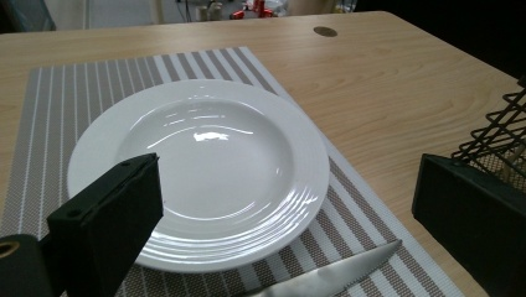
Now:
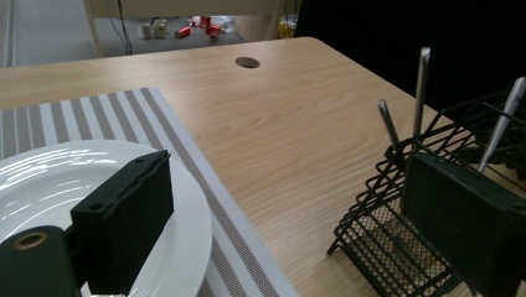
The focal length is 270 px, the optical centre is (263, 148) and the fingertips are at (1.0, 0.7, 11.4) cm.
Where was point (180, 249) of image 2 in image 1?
[303, 167]
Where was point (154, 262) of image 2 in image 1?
[275, 180]
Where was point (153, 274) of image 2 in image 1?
[276, 187]
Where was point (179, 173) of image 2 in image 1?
[291, 111]
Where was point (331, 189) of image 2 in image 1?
[422, 144]
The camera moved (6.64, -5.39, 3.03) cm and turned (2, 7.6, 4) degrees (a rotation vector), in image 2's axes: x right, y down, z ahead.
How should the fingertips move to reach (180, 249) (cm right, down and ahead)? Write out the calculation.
Same point in image 1: (303, 167)
Lens distortion: small
With the camera's turn undone = (303, 167) rotated by (-2, -7.6, -4) degrees = (269, 175)
Shift in x = 269 - 180 = 89 px
Pixels from centre = 269 - 263 = 6 px
Depth = (focal length · move right - pixels from centre · move ahead) / shift = (270 · 6.64 - 6 · 3.03) / 89 = (1792.8 - 18.18) / 89 = 1774.62 / 89 = 19.9 cm
Right of the camera = (x - centre x) · depth / focal length = (180 - 263) · 19.9 / 270 = -6.1 cm
Down from the camera = (y - centre y) · depth / focal length = (249 - 148) · 19.9 / 270 = 7.4 cm
From the fingertips = (right, down, depth) - fingertips = (-6.1, 7.4, 19.9) - (1.0, 0.7, 11.4) = (-7.1, 6.7, 8.5) cm
Would closing now pinch that exact spot? no
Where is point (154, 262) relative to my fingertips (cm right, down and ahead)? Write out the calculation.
Same point in image 1: (275, 180)
Lens distortion: small
With the camera's turn undone = (275, 180) rotated by (-2, -7.6, -4) degrees = (242, 190)
Shift in x = 242 - 154 = 88 px
Pixels from centre = 242 - 263 = -21 px
Depth = (focal length · move right - pixels from centre · move ahead) / shift = (270 · 6.64 - (-21) · 3.03) / 88 = (1792.8 - (-63.63)) / 88 = 1856.43 / 88 = 21.1 cm
Right of the camera = (x - centre x) · depth / focal length = (154 - 263) · 21.1 / 270 = -8.5 cm
Down from the camera = (y - centre y) · depth / focal length = (262 - 148) · 21.1 / 270 = 8.9 cm
From the fingertips = (right, down, depth) - fingertips = (-8.5, 8.9, 21.1) - (1.0, 0.7, 11.4) = (-9.5, 8.2, 9.7) cm
Would closing now pinch that exact spot? no
